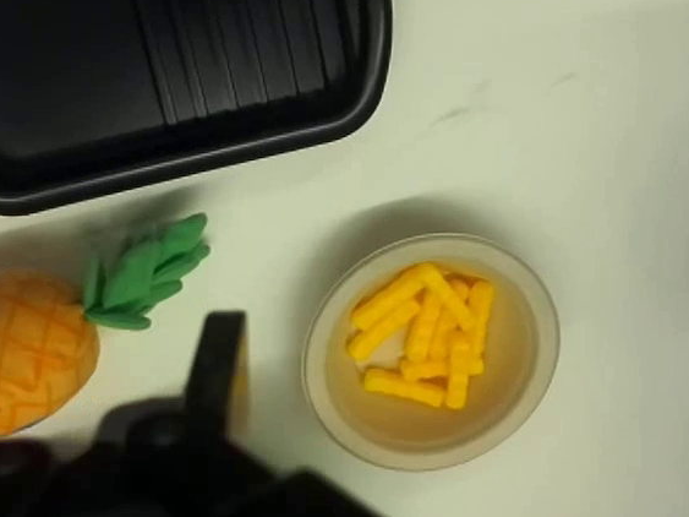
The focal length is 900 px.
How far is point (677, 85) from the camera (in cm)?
53.4
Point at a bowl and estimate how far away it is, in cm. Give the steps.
Pixel: (406, 435)
Edges: (339, 444), (522, 261)
Span in pixels = sqrt((522 - 339)^2 + (444 - 261)^2) = 259 px
Real span: about 16.1 cm
Depth = focal length * real span / span in pixels = 900 * 16.1 / 259 = 55.9 cm
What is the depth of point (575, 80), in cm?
52.5
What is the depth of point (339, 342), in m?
0.561
